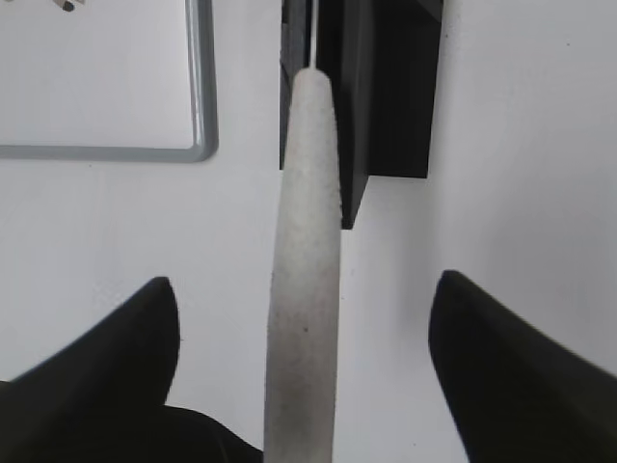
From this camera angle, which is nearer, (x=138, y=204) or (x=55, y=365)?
(x=55, y=365)

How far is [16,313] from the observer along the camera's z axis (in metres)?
0.314

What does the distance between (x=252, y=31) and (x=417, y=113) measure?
9.5 cm

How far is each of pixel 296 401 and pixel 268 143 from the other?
0.163 m

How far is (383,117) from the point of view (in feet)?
0.791

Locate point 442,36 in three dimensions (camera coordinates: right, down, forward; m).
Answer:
(0.064, -0.086, 0.232)

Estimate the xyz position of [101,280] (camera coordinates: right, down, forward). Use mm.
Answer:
(-130, 41, 297)

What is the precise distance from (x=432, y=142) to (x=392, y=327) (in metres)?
0.107

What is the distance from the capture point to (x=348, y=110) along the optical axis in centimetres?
12.9

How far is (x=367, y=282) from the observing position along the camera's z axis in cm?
26.9

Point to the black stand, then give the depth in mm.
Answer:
(386, 87), 237 mm

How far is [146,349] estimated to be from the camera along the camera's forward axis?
9.9cm

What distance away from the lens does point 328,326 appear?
12.3 centimetres

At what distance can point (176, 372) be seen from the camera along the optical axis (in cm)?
30.4

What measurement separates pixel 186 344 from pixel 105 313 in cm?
5.6

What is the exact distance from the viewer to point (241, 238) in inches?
10.80

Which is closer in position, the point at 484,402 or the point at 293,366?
the point at 484,402

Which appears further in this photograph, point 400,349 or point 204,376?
point 204,376
